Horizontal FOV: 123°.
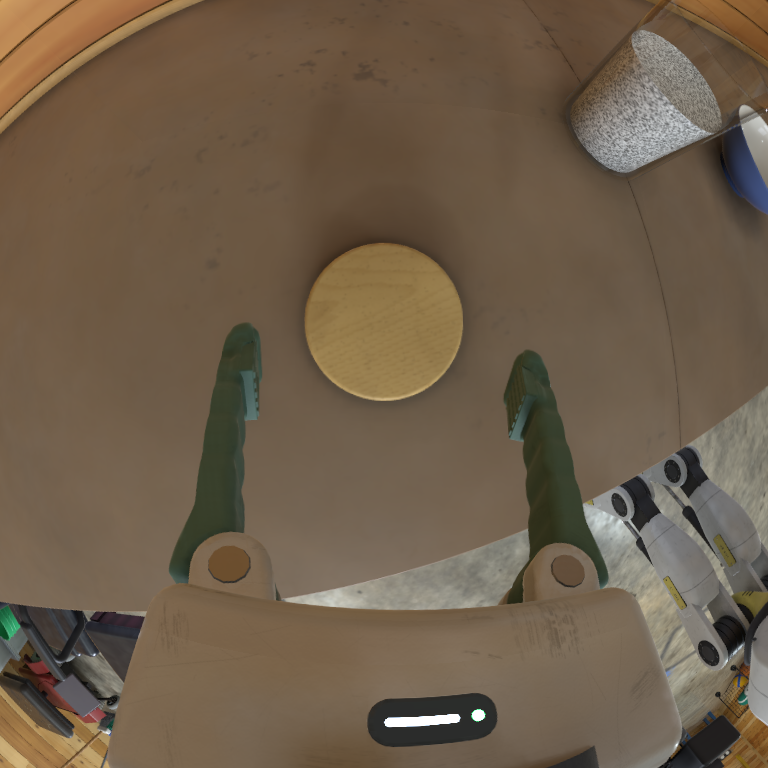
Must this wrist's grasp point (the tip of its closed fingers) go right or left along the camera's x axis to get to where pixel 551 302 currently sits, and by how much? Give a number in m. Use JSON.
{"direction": "right", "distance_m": 0.126}

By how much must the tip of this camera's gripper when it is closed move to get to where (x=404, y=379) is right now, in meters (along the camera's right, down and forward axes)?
(0.011, 0.008, 0.045)

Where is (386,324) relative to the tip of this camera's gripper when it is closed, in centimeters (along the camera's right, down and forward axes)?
(-0.1, -2.6, 4.1)

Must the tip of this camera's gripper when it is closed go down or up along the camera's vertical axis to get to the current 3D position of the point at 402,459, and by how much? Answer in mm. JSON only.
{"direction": "down", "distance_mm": 65}

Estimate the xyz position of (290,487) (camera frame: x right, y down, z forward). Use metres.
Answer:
(-0.069, 0.076, 0.251)

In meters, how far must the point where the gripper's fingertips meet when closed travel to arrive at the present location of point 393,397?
0.050

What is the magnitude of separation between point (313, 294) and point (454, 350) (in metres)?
0.094

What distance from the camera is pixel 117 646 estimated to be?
0.520 metres

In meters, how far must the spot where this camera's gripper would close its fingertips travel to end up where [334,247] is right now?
0.108

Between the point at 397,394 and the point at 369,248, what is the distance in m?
0.093

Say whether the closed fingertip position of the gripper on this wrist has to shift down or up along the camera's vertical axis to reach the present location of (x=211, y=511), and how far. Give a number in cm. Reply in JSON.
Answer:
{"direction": "down", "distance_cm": 4.2}

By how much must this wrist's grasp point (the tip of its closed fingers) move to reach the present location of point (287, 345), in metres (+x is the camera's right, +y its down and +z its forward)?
(-0.068, -0.016, 0.063)

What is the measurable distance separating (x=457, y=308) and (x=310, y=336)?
0.093 m

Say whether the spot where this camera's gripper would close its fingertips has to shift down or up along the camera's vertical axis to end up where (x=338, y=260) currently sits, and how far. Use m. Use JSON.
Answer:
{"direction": "up", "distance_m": 0.066}

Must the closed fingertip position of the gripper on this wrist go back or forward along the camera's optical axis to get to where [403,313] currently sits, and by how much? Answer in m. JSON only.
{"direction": "forward", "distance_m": 0.041}

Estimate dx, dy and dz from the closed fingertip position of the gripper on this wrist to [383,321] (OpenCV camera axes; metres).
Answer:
(-0.002, -0.028, 0.041)

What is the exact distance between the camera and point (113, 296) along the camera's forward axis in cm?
22.5

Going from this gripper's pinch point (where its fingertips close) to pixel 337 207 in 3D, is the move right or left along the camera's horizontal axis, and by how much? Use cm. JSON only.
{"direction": "left", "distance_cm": 3.5}

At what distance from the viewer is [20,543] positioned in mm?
241

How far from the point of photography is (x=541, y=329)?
250 mm
